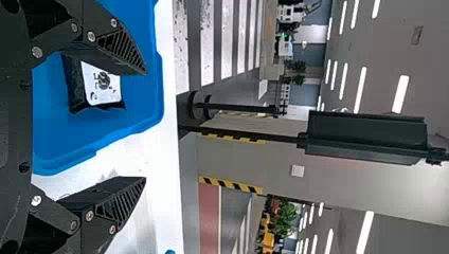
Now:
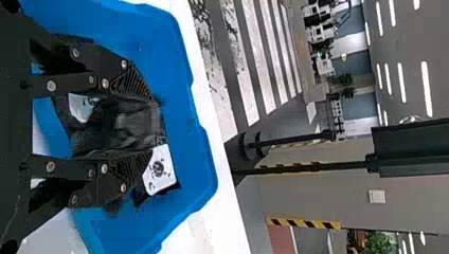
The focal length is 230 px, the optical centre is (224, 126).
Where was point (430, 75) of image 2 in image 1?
[366, 81]
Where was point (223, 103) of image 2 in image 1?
[181, 55]
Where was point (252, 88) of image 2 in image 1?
[213, 48]
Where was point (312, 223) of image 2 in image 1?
[239, 186]
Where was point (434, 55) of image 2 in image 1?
[373, 64]
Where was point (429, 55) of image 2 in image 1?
[371, 62]
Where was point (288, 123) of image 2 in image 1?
[239, 93]
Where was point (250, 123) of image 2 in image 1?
[203, 83]
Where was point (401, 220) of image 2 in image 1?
[312, 192]
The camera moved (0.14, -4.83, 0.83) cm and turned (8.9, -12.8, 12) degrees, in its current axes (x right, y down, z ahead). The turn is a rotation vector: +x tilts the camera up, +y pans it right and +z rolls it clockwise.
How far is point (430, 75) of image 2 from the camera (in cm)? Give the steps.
Match in image 1: (366, 81)
Lens distortion: small
With the camera's turn undone = (366, 81) rotated by (-8.9, 12.8, -12) degrees = (432, 74)
Disparity in x = 432 − 430 = 2 px, too small to triangulate
Depth ≈ 485.1 cm
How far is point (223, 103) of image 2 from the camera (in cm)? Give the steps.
Match in image 1: (181, 55)
Lens distortion: small
With the camera's turn undone = (181, 55) rotated by (-8.9, 12.8, -12) degrees = (224, 98)
Disparity in y = 98 − 103 = -5 px, too small to triangulate
Depth ≈ 227.2 cm
